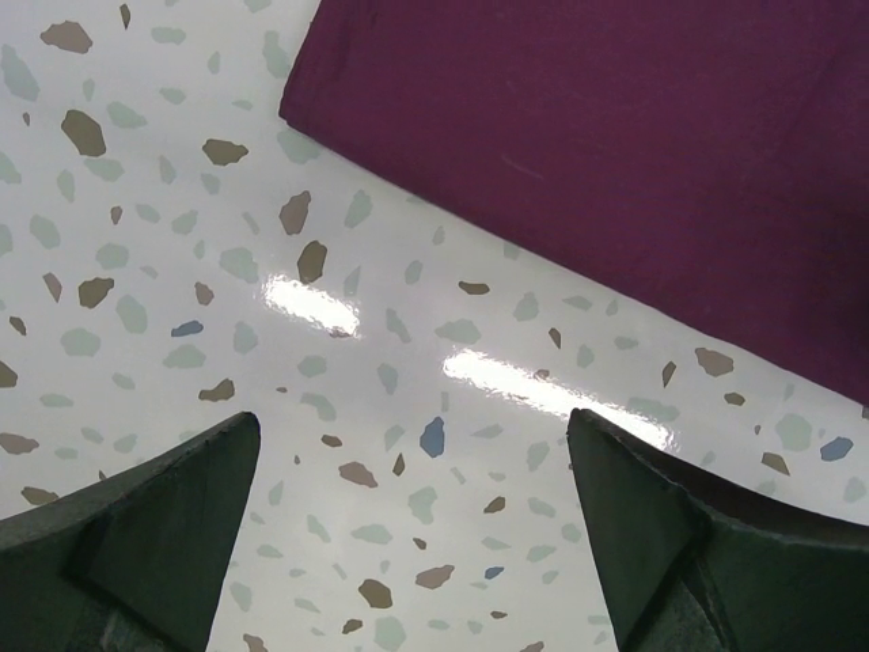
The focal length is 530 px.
Prompt: From the camera, how far is the cloth located at x=611, y=151?
1. 22 cm 2. 38 cm
Response: 1

Prompt: What's the sideways correction so the jaws line up with the cloth located at x=611, y=151?
1. left 8 cm 2. right 8 cm
Response: 2

